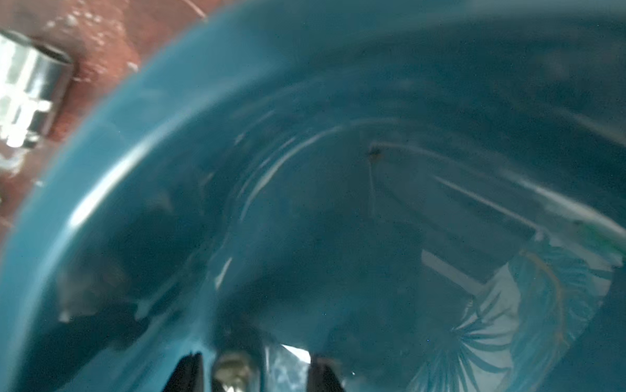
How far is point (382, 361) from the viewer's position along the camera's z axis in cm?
10.2

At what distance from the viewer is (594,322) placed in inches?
3.88

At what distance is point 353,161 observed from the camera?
3.48 inches

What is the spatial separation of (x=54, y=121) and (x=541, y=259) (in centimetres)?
13.2

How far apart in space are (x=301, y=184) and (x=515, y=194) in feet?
0.158

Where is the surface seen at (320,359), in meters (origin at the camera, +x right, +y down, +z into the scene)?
(0.001, 0.042, 0.103)

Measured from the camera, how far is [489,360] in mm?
102

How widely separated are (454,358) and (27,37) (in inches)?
5.57

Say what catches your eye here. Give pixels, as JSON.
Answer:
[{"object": "single storage box", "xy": [136, 123]}]

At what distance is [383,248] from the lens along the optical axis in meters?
0.094

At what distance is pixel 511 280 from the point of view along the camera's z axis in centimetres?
9.6

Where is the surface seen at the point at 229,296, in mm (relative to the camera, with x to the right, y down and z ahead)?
(-24, 26, 97)

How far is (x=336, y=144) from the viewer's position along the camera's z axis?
3.45 inches

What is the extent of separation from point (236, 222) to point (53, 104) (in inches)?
2.31

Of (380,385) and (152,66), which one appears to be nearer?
(152,66)

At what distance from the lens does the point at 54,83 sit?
8.2cm
